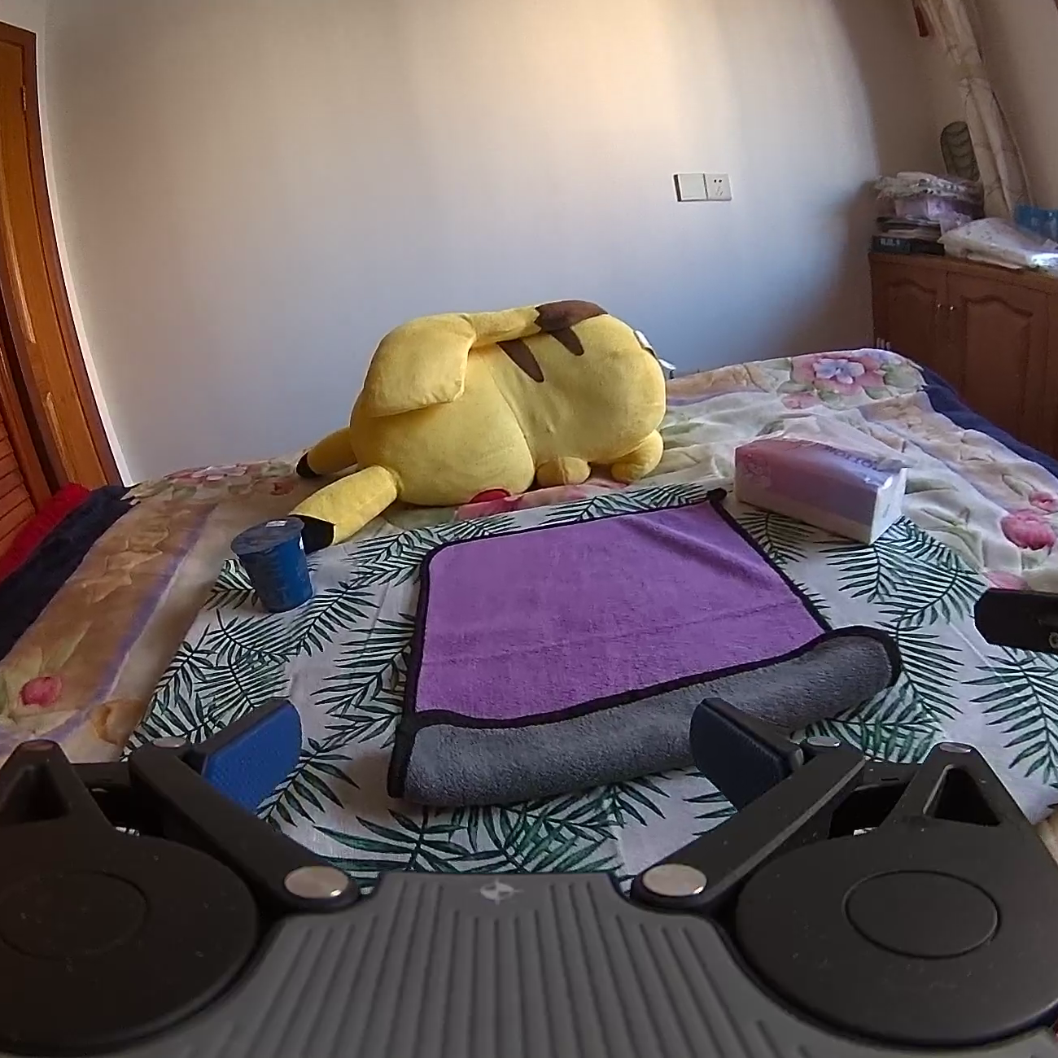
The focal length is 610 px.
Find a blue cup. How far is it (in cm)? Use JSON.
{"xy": [275, 566], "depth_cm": 49.5}
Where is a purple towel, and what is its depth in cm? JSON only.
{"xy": [601, 611], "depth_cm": 43.7}
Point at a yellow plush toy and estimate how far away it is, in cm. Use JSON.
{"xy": [503, 416], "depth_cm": 68.2}
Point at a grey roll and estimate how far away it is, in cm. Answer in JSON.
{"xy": [625, 745], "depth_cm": 30.7}
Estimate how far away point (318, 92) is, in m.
1.242
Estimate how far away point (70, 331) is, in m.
1.404
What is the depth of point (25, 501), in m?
0.695
